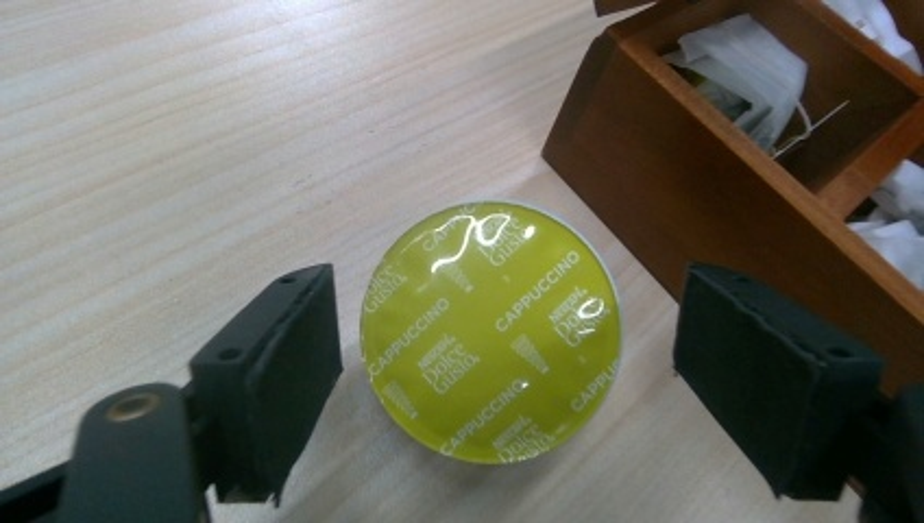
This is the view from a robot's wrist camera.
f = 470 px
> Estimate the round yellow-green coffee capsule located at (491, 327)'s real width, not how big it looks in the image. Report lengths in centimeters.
About 5.3 cm, judging by the image.
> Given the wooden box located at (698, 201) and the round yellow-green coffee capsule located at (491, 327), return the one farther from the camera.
Looks like the wooden box.
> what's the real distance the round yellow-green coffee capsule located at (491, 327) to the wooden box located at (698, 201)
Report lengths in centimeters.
About 6.6 cm.
